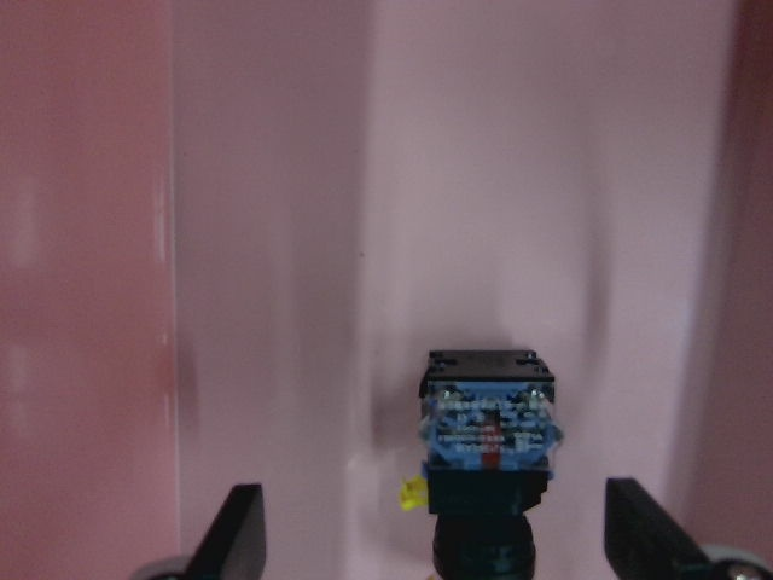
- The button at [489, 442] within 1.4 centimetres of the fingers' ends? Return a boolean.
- false
